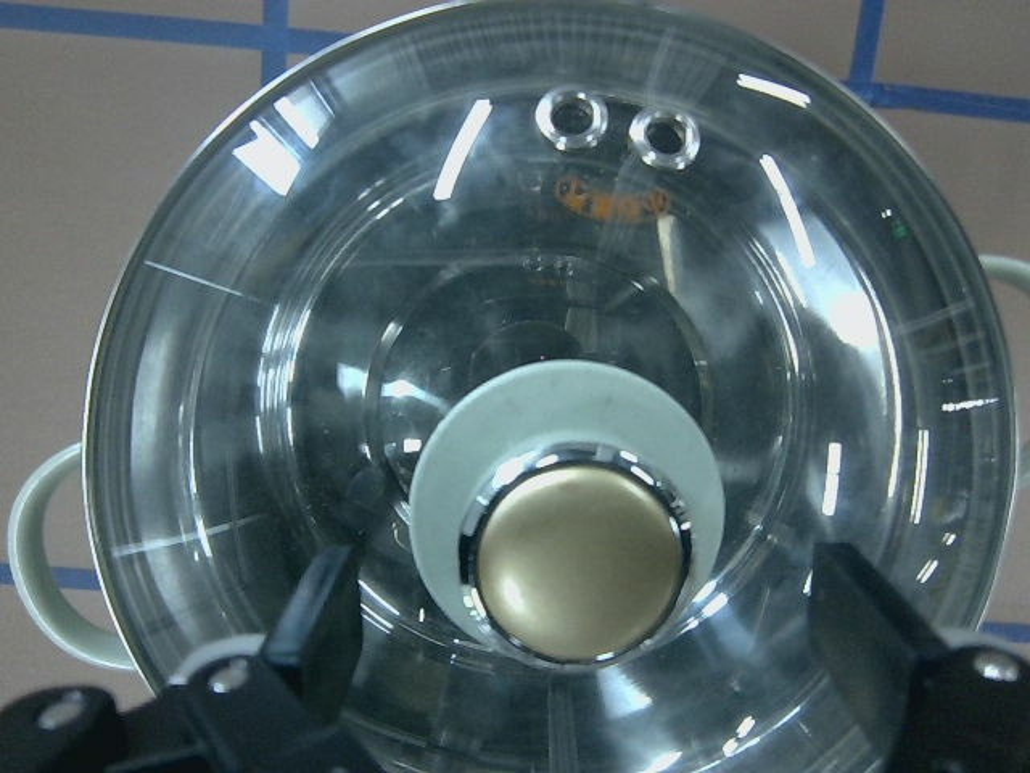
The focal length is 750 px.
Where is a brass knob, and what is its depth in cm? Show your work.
Pixel: (576, 564)
Edges: (507, 635), (651, 490)
Size in the image = √((651 - 507)² + (635 - 490)²) = 204 px
Actual size ≈ 3.8 cm
Distance from the camera = focal length · actual size / size in the image = 750 · 3.8 / 204 = 14.0 cm
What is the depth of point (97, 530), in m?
0.189
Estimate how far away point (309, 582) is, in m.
0.129
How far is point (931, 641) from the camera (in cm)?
10.9
